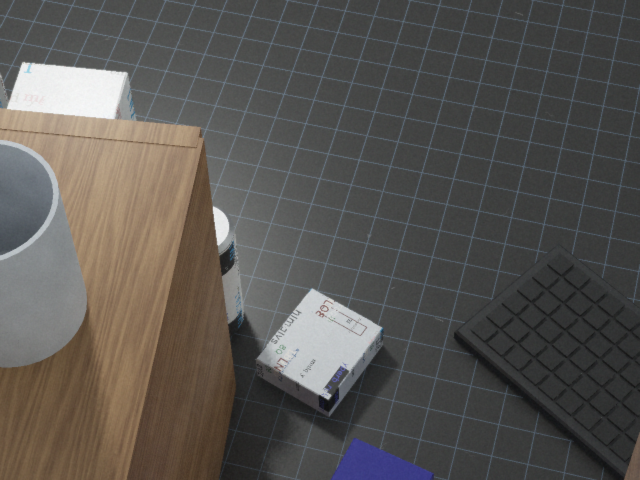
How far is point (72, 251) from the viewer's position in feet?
2.874

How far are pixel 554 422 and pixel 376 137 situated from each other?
1.086ft

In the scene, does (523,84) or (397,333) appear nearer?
(397,333)

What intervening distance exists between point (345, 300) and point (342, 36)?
0.304 meters

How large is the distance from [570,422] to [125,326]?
17.97 inches

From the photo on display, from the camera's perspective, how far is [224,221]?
1198mm

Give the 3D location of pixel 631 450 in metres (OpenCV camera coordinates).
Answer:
(0.247, 0.167, 1.209)

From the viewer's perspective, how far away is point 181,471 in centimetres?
103.7

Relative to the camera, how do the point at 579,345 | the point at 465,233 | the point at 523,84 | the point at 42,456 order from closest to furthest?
1. the point at 42,456
2. the point at 579,345
3. the point at 465,233
4. the point at 523,84

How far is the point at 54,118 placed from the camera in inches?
39.58

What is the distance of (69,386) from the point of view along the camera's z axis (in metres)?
0.891

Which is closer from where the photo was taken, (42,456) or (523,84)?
(42,456)

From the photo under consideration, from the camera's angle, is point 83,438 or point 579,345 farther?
point 579,345

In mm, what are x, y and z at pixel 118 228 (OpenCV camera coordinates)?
(-126, -7, 954)

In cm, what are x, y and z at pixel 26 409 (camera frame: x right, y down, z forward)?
(-17.0, 9.8, 88.3)

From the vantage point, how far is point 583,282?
1.299 meters

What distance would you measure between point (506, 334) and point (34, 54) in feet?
1.787

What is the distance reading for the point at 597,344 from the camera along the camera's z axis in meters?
1.265

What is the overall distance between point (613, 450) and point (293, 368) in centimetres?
26.4

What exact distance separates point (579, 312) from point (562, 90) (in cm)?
25.8

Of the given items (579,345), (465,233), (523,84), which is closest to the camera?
(579,345)

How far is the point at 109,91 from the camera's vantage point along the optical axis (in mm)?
1236

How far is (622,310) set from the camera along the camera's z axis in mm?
1286
